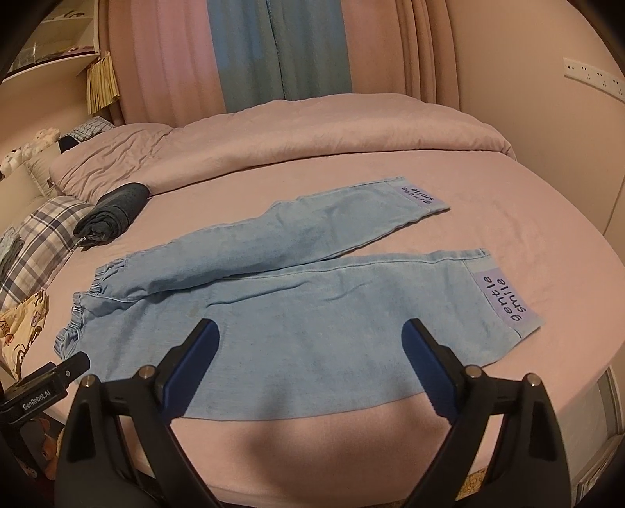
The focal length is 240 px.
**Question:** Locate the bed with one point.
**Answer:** [508, 219]

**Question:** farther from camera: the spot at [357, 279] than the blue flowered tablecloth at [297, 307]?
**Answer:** not in frame

